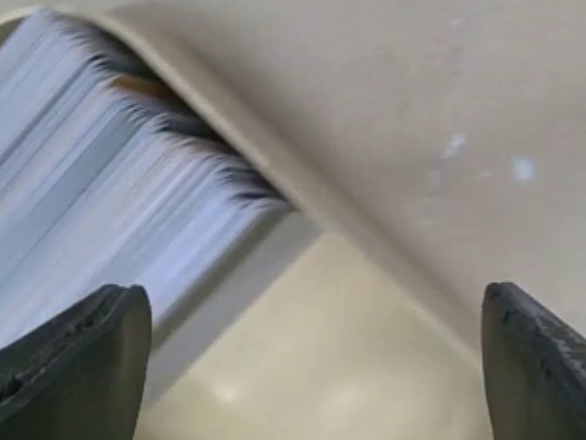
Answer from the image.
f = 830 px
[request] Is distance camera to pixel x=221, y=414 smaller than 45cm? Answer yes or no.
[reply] Yes
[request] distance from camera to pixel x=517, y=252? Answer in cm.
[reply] 24.5cm
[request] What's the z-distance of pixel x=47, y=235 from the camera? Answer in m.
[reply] 0.206m
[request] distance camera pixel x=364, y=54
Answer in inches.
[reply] 9.6in
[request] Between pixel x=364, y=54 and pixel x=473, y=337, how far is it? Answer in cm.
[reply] 9.0cm
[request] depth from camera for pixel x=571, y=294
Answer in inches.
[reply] 9.6in
